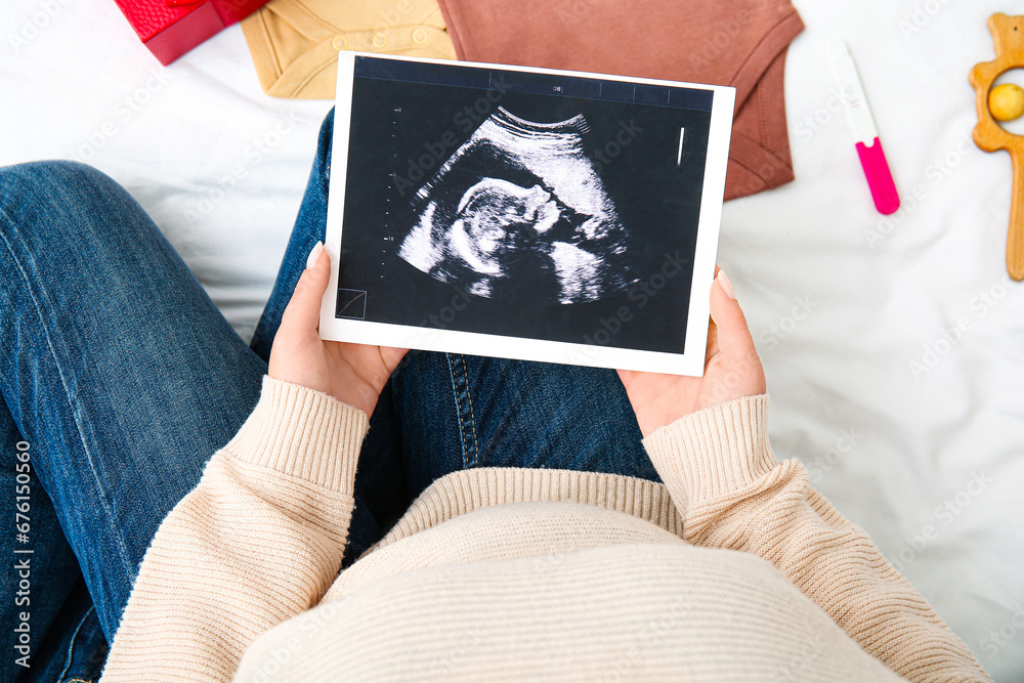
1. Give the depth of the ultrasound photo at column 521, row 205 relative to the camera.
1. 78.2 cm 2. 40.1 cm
2
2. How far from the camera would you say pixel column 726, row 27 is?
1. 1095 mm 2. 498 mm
2
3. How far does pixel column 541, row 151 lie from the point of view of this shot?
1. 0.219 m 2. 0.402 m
2
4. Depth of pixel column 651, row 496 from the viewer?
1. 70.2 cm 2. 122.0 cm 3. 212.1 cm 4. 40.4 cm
4
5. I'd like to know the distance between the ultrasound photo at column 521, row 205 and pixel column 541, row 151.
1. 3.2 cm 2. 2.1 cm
1
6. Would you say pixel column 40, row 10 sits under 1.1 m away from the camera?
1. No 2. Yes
2
